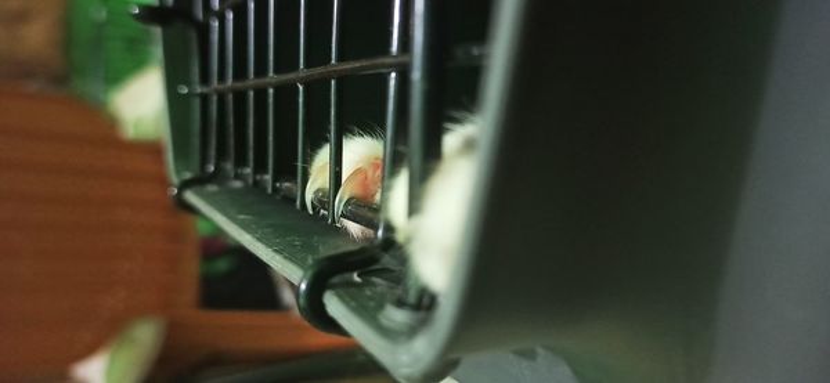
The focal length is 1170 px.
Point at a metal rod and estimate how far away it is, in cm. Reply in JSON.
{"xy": [347, 71], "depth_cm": 47.6}
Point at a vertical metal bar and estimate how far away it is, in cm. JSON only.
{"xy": [230, 93], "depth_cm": 67.9}
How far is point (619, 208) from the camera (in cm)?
39.2
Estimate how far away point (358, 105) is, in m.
0.649
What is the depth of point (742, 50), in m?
0.396
